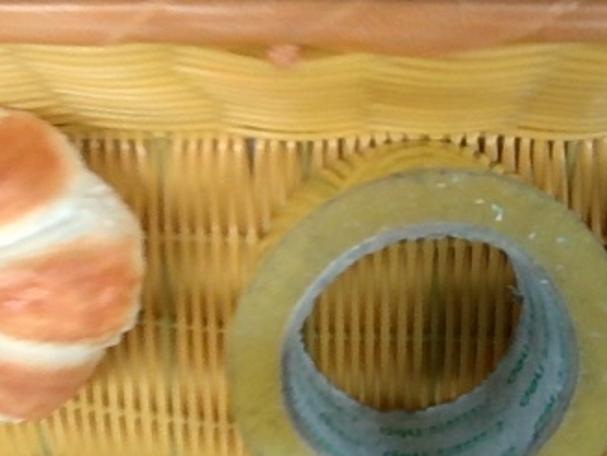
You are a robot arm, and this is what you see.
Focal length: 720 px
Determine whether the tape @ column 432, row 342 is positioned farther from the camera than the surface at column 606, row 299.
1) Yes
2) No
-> 1
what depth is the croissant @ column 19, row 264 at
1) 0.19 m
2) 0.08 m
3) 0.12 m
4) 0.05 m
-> 1
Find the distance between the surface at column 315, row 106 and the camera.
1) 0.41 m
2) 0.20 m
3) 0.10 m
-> 2
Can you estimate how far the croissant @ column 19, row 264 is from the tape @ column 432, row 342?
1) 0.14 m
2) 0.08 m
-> 1
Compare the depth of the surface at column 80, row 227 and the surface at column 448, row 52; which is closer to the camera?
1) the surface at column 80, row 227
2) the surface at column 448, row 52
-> 2
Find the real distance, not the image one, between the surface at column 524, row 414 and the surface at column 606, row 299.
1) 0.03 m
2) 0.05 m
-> 2
